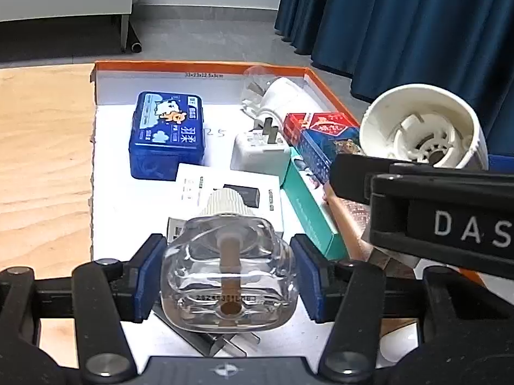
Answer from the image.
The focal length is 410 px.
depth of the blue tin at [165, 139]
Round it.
About 31 cm

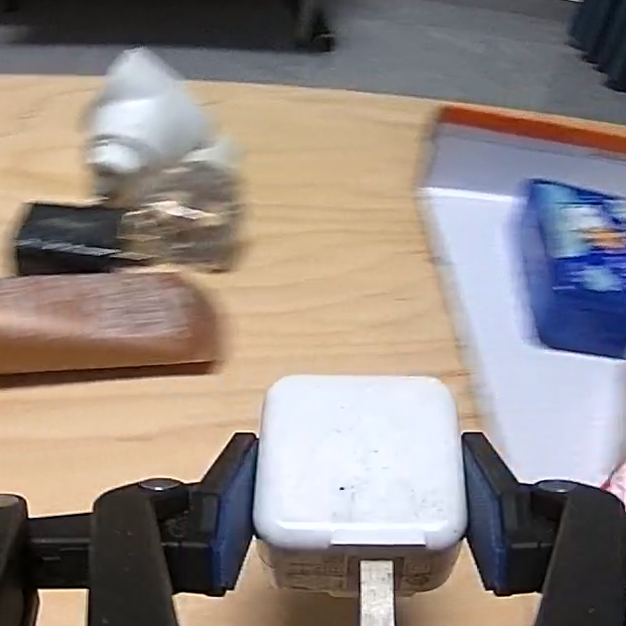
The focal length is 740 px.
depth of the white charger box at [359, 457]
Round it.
About 13 cm

